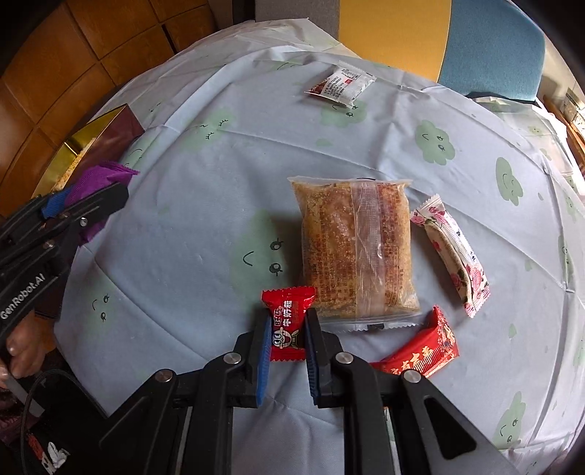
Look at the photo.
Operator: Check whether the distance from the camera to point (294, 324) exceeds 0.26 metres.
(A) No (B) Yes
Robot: (A)
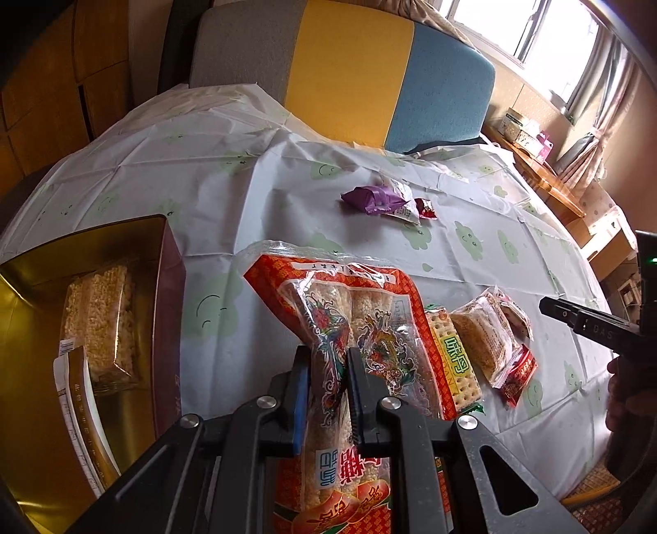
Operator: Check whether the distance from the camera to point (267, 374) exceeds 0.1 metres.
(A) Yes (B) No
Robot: (A)
